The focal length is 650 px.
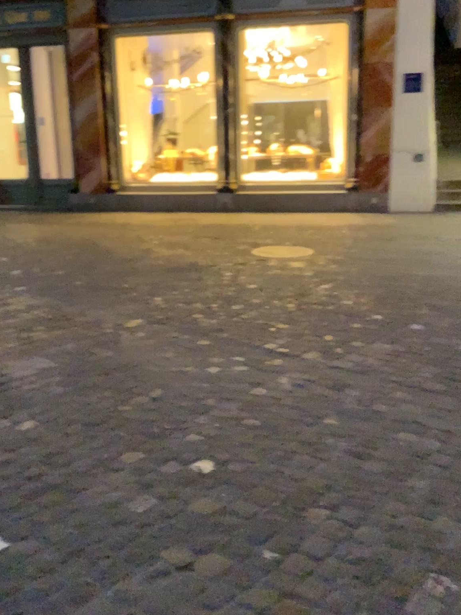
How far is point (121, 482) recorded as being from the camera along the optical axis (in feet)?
8.10

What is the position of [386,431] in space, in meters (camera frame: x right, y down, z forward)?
(0.69, 0.55, 2.90)

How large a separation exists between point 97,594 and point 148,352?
2.14m

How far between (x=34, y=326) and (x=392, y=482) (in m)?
2.85

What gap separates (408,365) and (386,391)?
0.46 metres

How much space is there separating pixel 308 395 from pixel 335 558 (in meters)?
1.33

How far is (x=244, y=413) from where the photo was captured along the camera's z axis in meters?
3.09

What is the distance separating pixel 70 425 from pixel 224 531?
3.54 ft

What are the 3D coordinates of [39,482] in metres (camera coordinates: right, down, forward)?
(-0.72, 0.66, 2.47)

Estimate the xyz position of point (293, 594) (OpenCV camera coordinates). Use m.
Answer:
(0.18, 0.81, 1.87)

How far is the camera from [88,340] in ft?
13.6

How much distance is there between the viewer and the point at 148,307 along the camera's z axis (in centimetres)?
491

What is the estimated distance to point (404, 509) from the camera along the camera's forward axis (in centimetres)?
228

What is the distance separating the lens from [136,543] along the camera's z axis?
6.91 feet

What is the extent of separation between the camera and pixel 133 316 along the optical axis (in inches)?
185

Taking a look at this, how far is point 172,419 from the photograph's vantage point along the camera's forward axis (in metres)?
3.03

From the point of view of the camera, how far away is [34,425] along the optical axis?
2960mm

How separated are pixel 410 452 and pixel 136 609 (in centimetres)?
136
